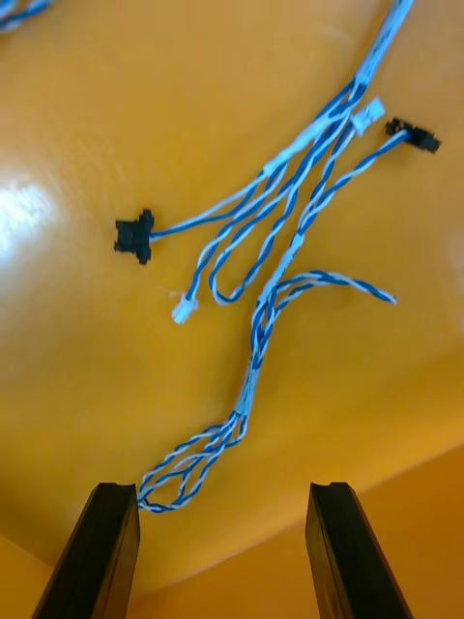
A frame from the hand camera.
Operator: How big is the depth gap between the spot at pixel column 317, row 351 and the spot at pixel column 168, row 154 (meters)? No need to be exact. Return JSON.
Robot: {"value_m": 0.03}
Operator: How far does the spot at pixel column 398, row 78 lie from the point of view of this shot (meters)? No need to be exact. Return JSON.
Robot: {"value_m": 0.10}
Operator: Checking: how far is the spot at pixel column 66, row 288 from my camera right now (meters)? No need to be exact. Return JSON.
Robot: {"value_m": 0.12}
Operator: Between the spot at pixel column 77, row 81 and the spot at pixel column 293, row 345, how much farther out is the latter (meters)? No need to be exact. Return JSON.
Robot: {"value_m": 0.04}
Operator: Find the depth of the spot at pixel column 111, row 252. I need it in meters. No need to be exact. Return JSON.
Robot: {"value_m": 0.12}
